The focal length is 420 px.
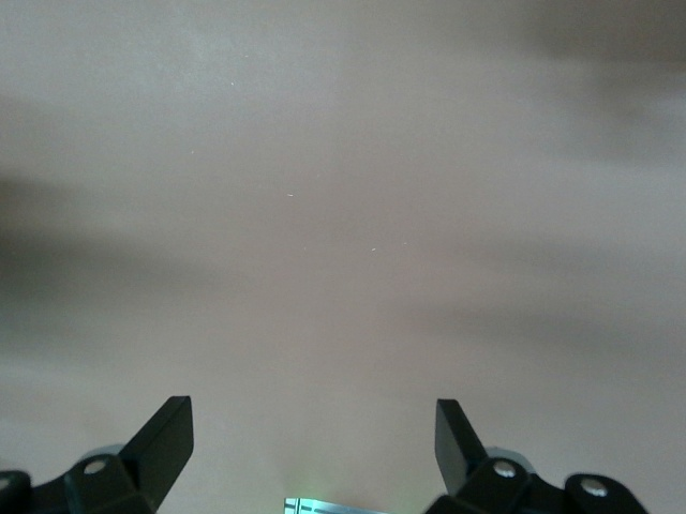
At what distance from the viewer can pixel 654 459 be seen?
22.25 inches

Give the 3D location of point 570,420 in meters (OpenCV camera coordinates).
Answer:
(0.307, 0.221, 0.561)

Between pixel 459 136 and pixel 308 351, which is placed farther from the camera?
pixel 308 351

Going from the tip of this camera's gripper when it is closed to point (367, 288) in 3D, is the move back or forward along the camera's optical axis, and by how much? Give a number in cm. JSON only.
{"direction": "forward", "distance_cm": 37.3}

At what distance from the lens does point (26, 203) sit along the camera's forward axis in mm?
553

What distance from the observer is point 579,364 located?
53.6 centimetres

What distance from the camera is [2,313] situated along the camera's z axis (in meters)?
0.608

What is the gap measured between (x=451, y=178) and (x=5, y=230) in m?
0.603

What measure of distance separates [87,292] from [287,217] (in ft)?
1.037

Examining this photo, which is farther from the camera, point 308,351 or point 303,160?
point 308,351

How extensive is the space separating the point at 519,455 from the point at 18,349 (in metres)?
0.754

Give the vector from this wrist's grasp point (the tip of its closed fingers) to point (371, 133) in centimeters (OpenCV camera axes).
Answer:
(4.1, -20.5, 31.8)

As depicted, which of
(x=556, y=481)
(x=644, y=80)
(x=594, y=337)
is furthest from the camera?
(x=556, y=481)

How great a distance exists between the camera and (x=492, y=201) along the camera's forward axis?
48.9 cm

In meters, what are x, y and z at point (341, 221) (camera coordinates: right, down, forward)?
(-0.005, -0.047, 0.515)

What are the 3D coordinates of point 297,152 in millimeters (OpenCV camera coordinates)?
(-58, -127, 497)

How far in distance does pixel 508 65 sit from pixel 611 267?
26.7 cm

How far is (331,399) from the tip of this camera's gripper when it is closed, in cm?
45.1

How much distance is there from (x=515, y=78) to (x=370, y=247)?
0.819 feet

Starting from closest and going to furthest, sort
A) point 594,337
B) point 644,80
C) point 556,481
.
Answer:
point 644,80
point 594,337
point 556,481

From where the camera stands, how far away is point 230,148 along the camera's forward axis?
504 millimetres

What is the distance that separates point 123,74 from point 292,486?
2.053ft

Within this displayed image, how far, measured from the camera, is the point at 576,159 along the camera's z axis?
466 millimetres

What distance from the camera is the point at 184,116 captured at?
498mm

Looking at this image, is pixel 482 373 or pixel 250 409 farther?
pixel 250 409

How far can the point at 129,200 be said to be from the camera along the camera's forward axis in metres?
0.537

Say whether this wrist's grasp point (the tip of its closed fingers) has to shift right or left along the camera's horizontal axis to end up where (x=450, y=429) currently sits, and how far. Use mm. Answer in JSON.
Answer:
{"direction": "right", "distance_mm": 43}
